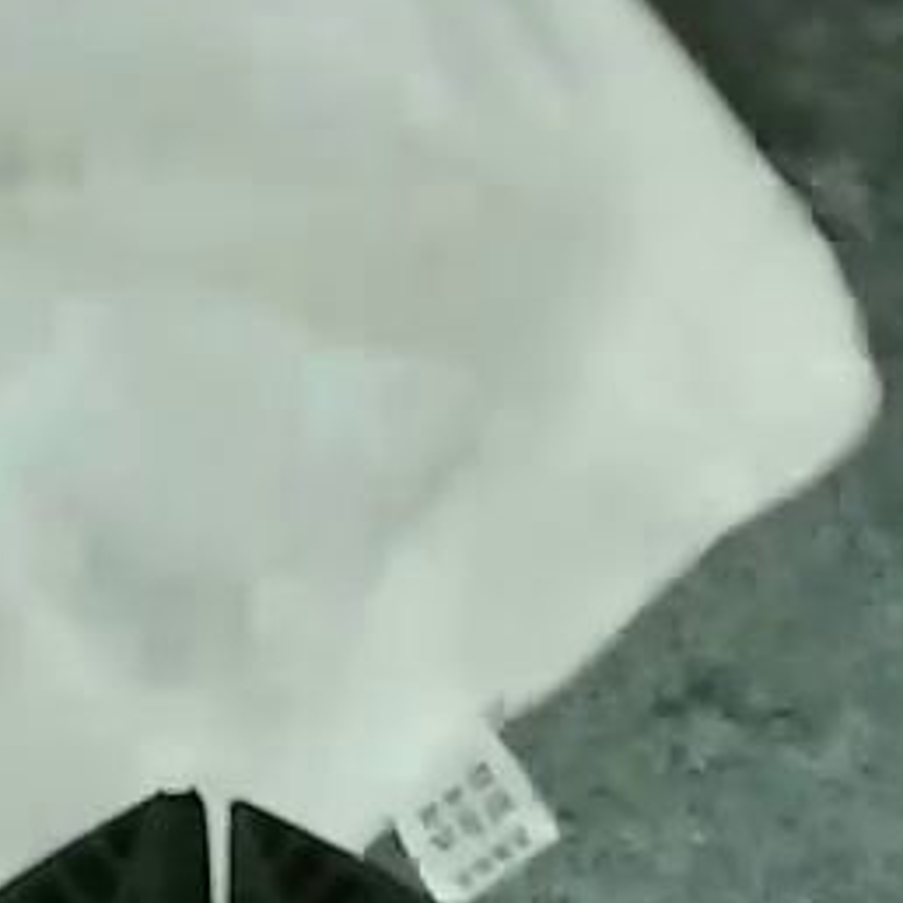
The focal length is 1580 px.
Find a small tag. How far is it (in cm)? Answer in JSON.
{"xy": [467, 817], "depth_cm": 17.7}
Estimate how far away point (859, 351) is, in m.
0.152
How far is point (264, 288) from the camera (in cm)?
14.3
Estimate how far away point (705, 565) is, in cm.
16.5
